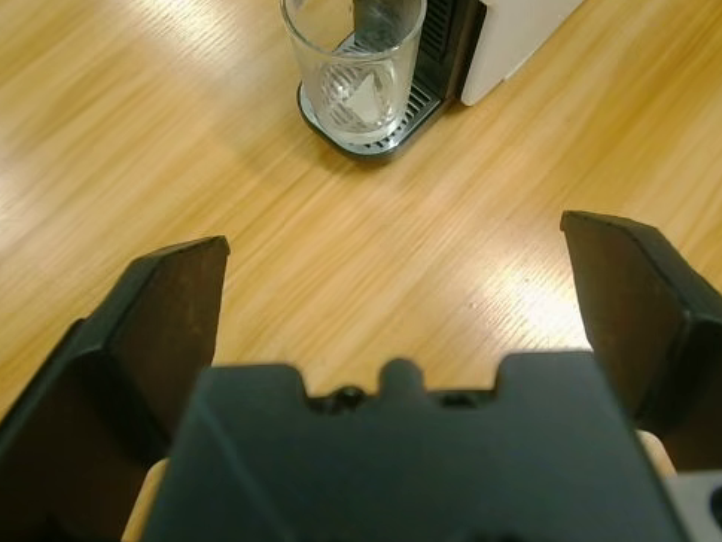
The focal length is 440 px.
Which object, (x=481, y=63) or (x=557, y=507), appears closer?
(x=557, y=507)

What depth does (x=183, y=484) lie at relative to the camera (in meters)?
0.048

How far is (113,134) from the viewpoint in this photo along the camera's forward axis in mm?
324

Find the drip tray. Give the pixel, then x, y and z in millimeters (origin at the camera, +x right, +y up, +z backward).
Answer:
(395,128), at (23, 94, -292)

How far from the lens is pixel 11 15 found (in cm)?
35.1

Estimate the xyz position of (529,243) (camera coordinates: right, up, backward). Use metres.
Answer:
(0.117, 0.019, -0.300)

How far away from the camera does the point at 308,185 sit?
1.026 feet

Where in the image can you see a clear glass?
(355, 40)

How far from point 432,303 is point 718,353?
0.721ft

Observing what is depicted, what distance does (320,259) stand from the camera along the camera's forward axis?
299 mm

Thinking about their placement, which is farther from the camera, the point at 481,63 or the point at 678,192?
the point at 678,192

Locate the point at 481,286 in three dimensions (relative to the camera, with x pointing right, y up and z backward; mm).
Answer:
(81, -10, -293)

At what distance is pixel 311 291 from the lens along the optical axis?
0.293 metres

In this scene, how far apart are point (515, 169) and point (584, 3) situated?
0.167m

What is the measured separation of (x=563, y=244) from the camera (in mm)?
299

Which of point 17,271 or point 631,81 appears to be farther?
point 631,81

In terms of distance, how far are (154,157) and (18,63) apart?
134 millimetres

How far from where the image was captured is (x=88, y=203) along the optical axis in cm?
31.1

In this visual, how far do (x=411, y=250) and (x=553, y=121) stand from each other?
0.150 metres
